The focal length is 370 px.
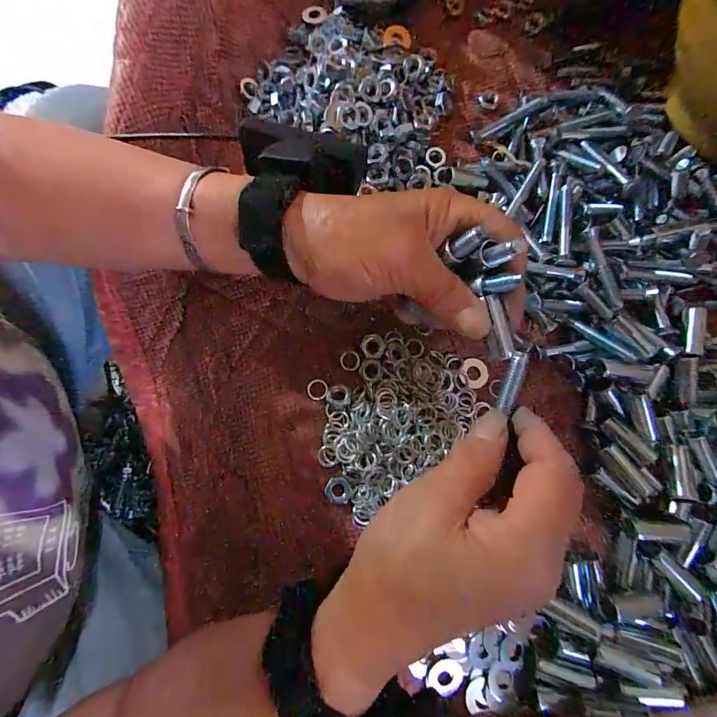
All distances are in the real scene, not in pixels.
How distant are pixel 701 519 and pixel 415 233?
0.802 ft

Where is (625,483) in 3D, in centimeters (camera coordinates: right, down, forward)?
(16.9, 7.9, 23.4)

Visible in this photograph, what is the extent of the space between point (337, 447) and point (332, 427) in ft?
0.045

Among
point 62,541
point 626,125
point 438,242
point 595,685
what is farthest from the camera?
point 626,125

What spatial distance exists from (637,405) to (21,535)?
39.7 centimetres

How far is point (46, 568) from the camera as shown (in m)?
0.233

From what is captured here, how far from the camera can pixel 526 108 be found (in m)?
0.285

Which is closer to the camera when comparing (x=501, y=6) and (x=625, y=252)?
(x=625, y=252)

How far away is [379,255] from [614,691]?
0.277 meters

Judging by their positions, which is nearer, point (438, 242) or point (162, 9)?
point (438, 242)

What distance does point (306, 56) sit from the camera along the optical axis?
29.4 centimetres

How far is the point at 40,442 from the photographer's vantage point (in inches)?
8.99

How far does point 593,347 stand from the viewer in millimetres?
256

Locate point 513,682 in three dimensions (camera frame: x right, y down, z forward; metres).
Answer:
(0.093, 0.193, 0.220)

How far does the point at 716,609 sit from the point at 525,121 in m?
0.355

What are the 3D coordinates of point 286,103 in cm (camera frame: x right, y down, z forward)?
(-5.5, -19.3, 28.0)

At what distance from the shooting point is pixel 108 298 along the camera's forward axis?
0.967 feet

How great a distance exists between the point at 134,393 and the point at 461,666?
0.310 metres

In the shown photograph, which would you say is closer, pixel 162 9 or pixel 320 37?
pixel 162 9

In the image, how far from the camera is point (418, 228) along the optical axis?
0.178 m

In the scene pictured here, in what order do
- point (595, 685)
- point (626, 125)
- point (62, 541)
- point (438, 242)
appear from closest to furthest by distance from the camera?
point (438, 242), point (595, 685), point (62, 541), point (626, 125)

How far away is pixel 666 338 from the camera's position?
25.0 cm

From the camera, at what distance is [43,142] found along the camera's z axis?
0.664ft
